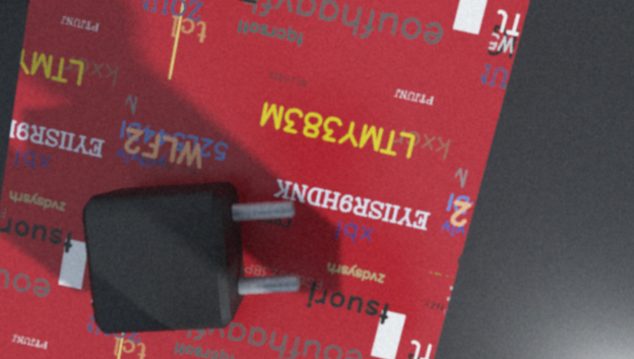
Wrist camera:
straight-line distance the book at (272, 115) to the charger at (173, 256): 4.7 centimeters.
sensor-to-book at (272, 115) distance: 12.5 centimeters.
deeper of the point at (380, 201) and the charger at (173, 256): The point at (380, 201).
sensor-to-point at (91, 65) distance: 12.4 centimeters.
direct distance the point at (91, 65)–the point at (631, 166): 16.9 centimeters.
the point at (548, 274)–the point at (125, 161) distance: 14.0 centimeters.
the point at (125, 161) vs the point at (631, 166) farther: The point at (631, 166).
